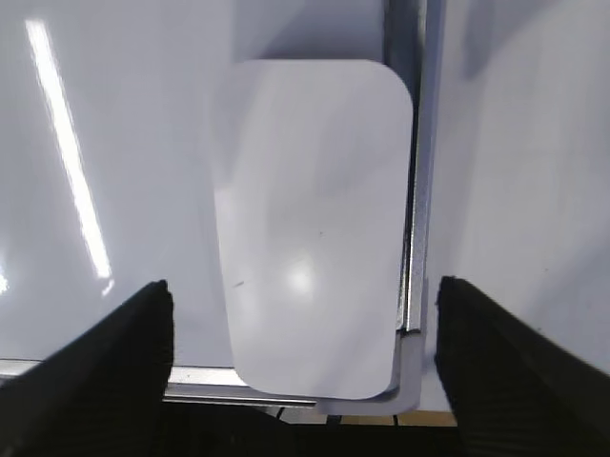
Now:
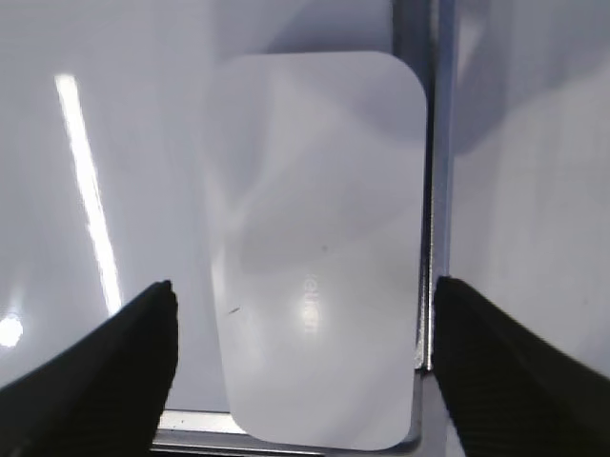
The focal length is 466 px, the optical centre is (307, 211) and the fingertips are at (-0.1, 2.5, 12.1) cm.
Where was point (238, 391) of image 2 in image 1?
[242, 351]
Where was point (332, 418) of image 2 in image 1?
[322, 372]
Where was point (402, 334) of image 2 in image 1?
[386, 302]
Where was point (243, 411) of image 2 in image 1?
[246, 368]
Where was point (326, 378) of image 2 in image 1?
[317, 339]
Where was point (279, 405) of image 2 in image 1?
[277, 362]
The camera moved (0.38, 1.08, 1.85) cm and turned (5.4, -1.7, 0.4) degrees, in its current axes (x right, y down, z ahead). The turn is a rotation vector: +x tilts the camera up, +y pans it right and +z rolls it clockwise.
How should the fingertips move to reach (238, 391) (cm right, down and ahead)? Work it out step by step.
In image 1: (242, 351)
Lens distortion: small
Corrected for the turn = (242, 351) rotated by (-5.4, 1.7, -0.4) degrees = (255, 400)
Shift in x = 255 − 238 = 17 px
Pixels from centre = 255 − 307 = -52 px
Depth = (focal length × move right − pixels from centre × move ahead) / shift = (466 × 0.38 − (-52) × 1.85) / 17 = (177.08 − (-96.2)) / 17 = 273.28 / 17 = 16.1 cm
Right of the camera = (x − centre x) × depth / focal length = (238 − 307) × 16.1 / 466 = -2.4 cm
Down from the camera = (y − centre y) × depth / focal length = (391 − 211) × 16.1 / 466 = 6.2 cm
From the fingertips = (right, down, depth) − fingertips = (-2.4, 6.2, 16.1) − (-0.1, 2.5, 12.1) = (-2.3, 3.7, 4.0) cm
Between the fingers? no
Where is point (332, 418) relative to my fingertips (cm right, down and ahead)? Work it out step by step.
In image 1: (322, 372)
Lens distortion: small
Corrected for the turn = (322, 372) rotated by (-5.4, 1.7, -0.4) degrees = (338, 423)
Shift in x = 338 − 332 = 6 px, too small to triangulate
Depth ≈ 15.9 cm
Right of the camera = (x − centre x) × depth / focal length = (332 − 307) × 15.9 / 466 = 0.9 cm
Down from the camera = (y − centre y) × depth / focal length = (418 − 211) × 15.9 / 466 = 7.1 cm
From the fingertips = (right, down, depth) − fingertips = (0.9, 7.1, 15.9) − (-0.1, 2.5, 12.1) = (1.0, 4.6, 3.8) cm
Between the fingers? no
